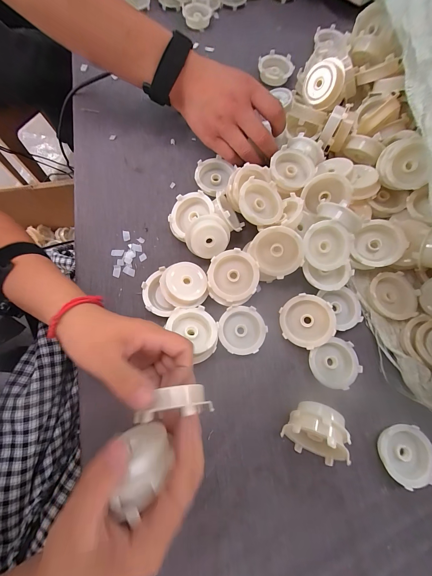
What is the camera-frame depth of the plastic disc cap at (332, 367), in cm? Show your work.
Opposite edges: (309, 366), (362, 366)
True size across the line of sight ≈ 5.9 cm
Size in pixels = 362 − 309 = 53 px
Focal length ≈ 240 px
Distance = focal length × true size / size in pixels = 240 × 5.9 / 53 = 26.7 cm
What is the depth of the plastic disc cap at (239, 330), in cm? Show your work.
Opposite edges: (242, 305), (242, 356)
True size across the line of sight ≈ 5.8 cm
Size in pixels = 356 − 305 = 51 px
Distance = focal length × true size / size in pixels = 240 × 5.8 / 51 = 27.3 cm
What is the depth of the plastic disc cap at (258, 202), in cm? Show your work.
Opposite edges: (259, 179), (259, 226)
True size across the line of sight ≈ 5.6 cm
Size in pixels = 226 − 179 = 47 px
Distance = focal length × true size / size in pixels = 240 × 5.6 / 47 = 28.6 cm
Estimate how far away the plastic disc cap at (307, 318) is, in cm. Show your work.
Opposite edges: (279, 321), (336, 321)
True size across the line of sight ≈ 6.5 cm
Size in pixels = 336 − 279 = 57 px
Distance = focal length × true size / size in pixels = 240 × 6.5 / 57 = 27.4 cm
